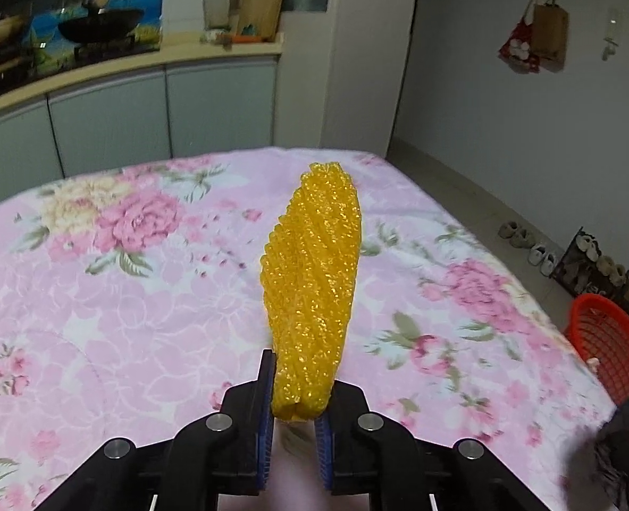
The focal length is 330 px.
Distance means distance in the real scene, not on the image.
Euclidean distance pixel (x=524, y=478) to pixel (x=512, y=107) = 208.4 cm
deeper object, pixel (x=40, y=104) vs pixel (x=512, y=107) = pixel (x=512, y=107)
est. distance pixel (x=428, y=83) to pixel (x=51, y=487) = 251.4 cm
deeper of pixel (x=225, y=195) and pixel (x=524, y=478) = pixel (x=225, y=195)
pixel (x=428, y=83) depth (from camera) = 199.4 cm
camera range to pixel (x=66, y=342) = 15.7 cm
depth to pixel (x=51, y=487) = 9.1 cm
